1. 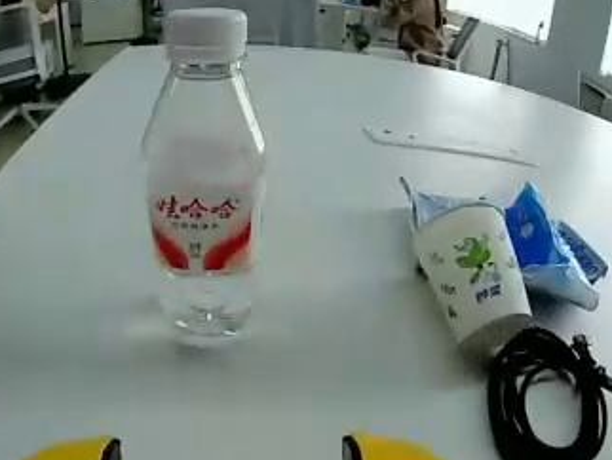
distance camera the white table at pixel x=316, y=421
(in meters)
The white table at pixel x=316, y=421 sits about 0.192 metres away.
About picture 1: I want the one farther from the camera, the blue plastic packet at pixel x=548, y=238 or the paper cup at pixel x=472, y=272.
the blue plastic packet
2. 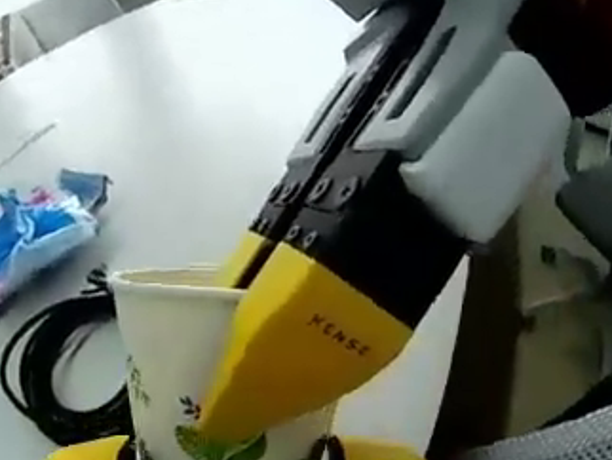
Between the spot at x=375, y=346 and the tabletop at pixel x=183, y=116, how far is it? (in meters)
About 0.446 metres.
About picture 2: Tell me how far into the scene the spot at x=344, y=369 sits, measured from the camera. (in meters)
Looks like 0.069 metres.
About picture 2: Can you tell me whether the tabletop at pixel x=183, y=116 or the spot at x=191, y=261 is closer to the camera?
The spot at x=191, y=261 is nearer the lens.
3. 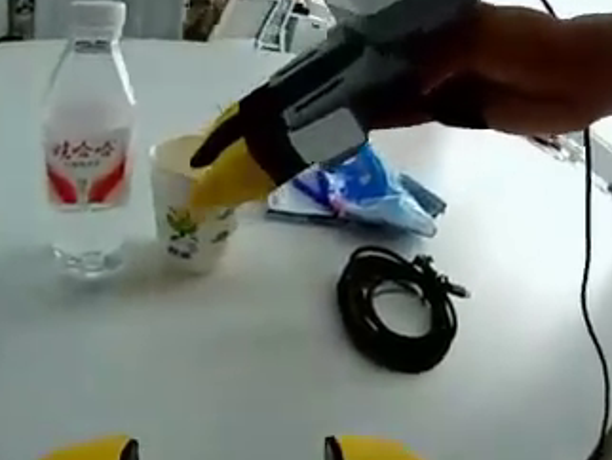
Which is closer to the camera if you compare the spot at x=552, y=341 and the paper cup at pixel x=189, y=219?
Closer: the paper cup at pixel x=189, y=219
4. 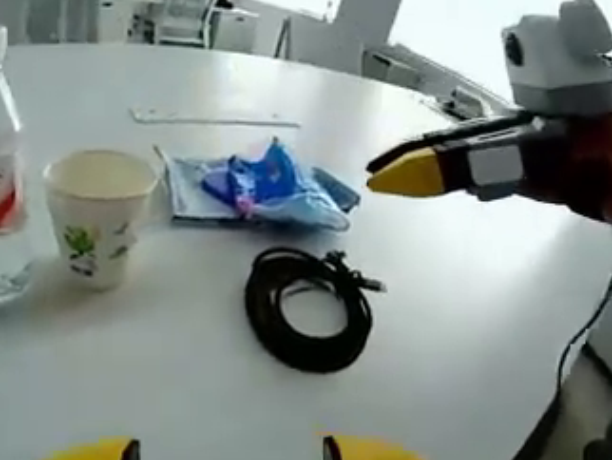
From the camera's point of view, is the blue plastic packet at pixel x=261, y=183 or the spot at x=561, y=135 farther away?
The blue plastic packet at pixel x=261, y=183 is further away.
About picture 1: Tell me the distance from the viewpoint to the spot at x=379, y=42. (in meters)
Depth: 3.042 metres.
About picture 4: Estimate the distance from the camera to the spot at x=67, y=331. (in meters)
The camera is 0.211 metres from the spot at x=67, y=331.
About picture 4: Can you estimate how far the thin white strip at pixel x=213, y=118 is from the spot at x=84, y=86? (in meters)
About 0.239 metres, straight-line.
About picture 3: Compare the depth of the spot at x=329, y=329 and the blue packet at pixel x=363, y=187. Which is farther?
The blue packet at pixel x=363, y=187 is the farther one.
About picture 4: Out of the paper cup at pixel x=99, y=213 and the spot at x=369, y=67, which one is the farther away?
The spot at x=369, y=67.
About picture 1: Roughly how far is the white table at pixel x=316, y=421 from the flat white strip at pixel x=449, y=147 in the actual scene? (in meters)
It's about 0.448 metres.
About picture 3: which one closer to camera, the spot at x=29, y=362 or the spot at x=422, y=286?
The spot at x=29, y=362 is nearer the lens.
